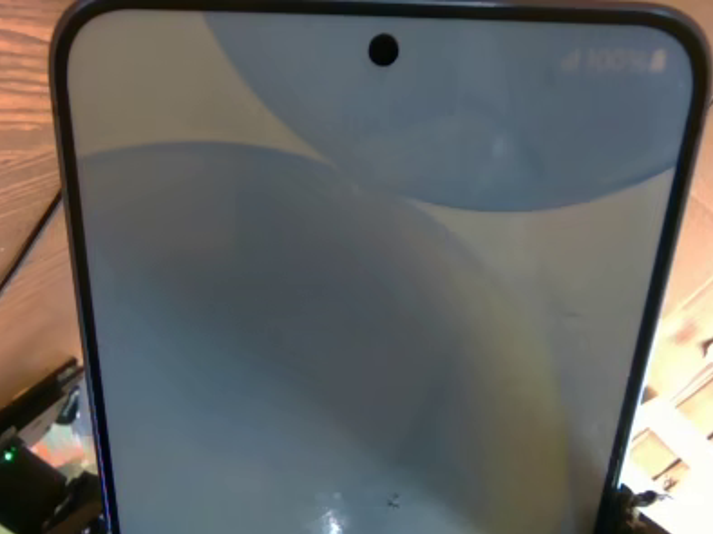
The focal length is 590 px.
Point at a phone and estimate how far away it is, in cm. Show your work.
Location: (375, 180)
Endpoints: (82, 325), (652, 325)
Size in the image = 652 - 82 = 570 px
True size ~ 7.7 cm
Distance = focal length * true size / size in the image = 590 * 7.7 / 570 = 8.0 cm
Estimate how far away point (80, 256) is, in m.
0.08
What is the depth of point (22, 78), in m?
0.27
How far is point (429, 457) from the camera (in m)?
0.09
